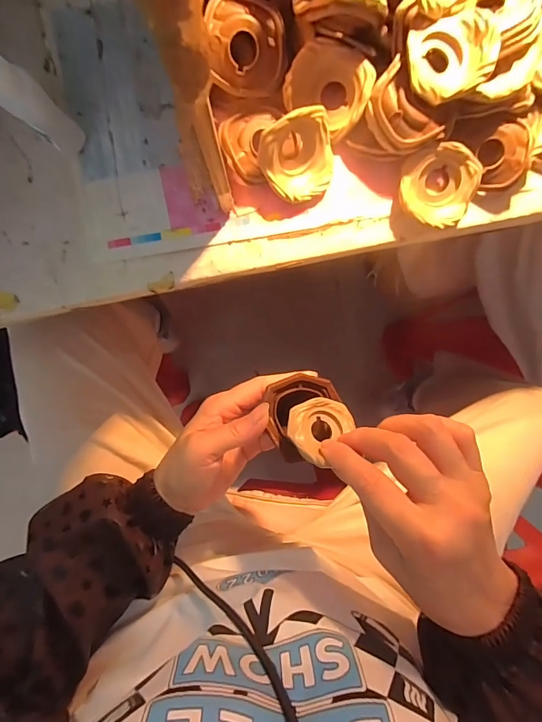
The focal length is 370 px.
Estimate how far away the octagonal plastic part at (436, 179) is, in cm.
24.7
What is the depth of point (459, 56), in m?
0.20
